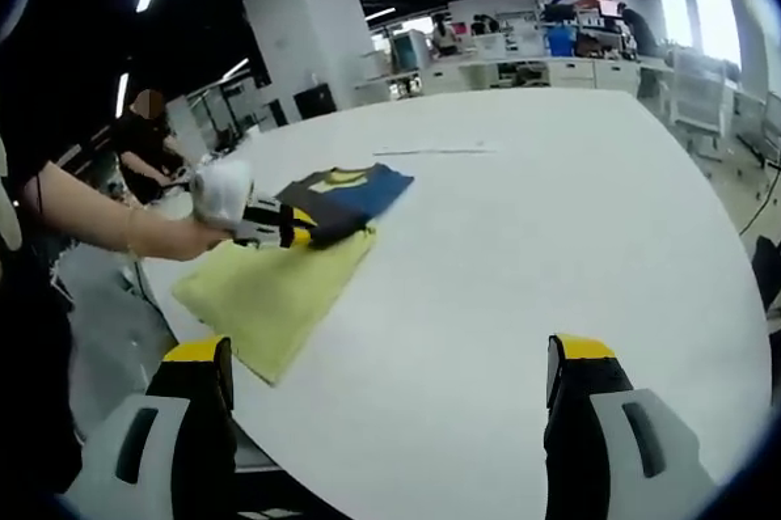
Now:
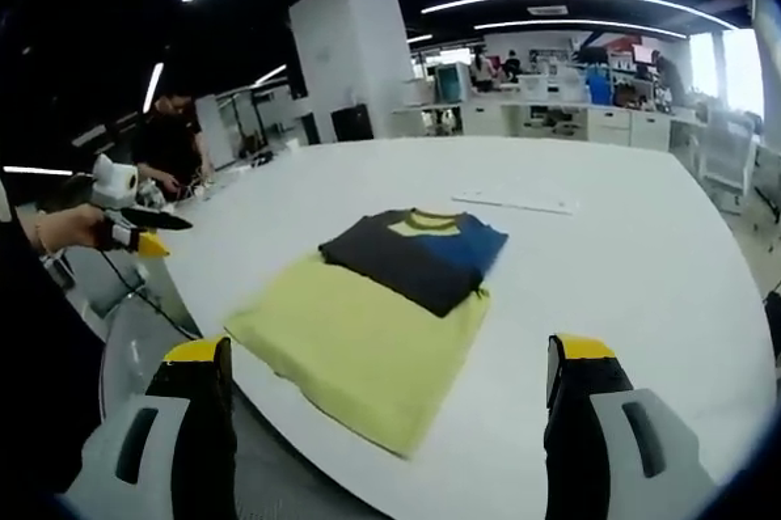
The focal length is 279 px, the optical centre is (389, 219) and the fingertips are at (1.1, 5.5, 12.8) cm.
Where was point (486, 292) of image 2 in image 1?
[373, 230]
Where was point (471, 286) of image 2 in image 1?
[359, 225]
